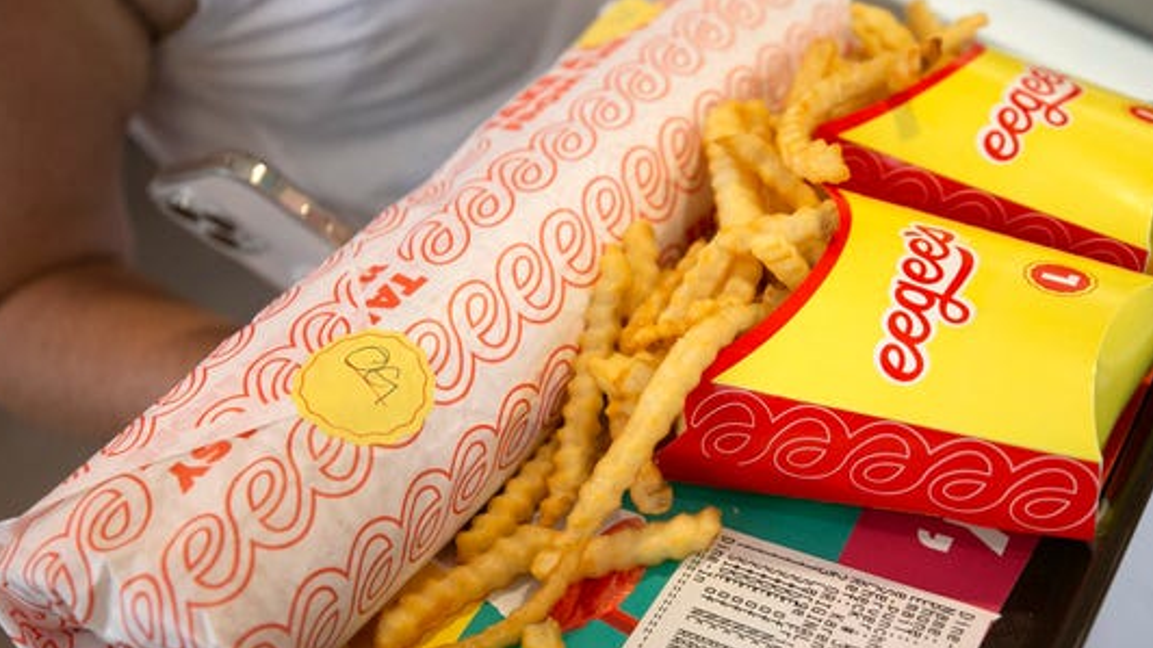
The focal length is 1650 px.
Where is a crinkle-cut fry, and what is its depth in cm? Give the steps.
Location: (586, 389)
Endpoints: (551, 525), (618, 245)
Span in pixels = √((618 - 551)² + (525 - 245)²) = 288 px
Real span ≈ 8.4 cm
Depth = focal length · real span / span in pixels = 1650 · 8.4 / 288 = 48.1 cm
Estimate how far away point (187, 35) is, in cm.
61.5
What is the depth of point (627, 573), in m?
0.475
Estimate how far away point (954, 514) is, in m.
0.465
